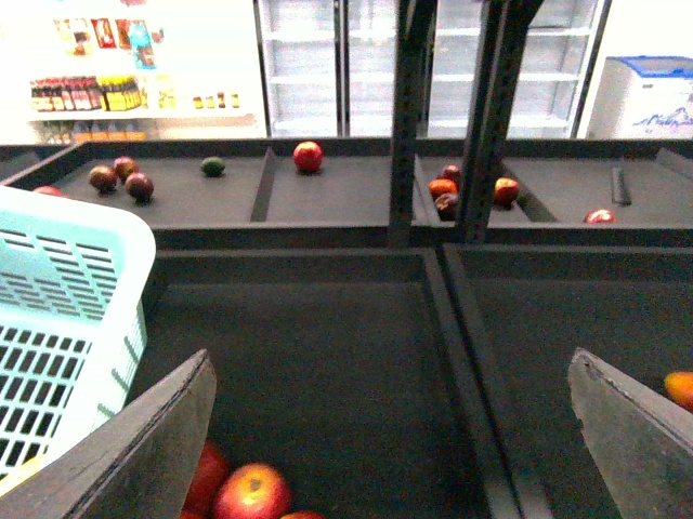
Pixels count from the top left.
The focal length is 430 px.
**Work out how far the basket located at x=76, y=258 is from the camera's viewpoint.**
368mm.

**am i left of the basket
Reply YES or NO.**
NO.

